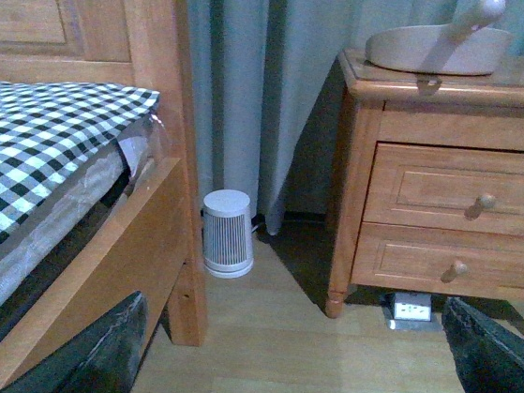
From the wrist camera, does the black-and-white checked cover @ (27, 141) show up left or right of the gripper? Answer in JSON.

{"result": "left"}

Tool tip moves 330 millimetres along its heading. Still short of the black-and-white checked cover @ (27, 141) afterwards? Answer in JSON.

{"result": false}

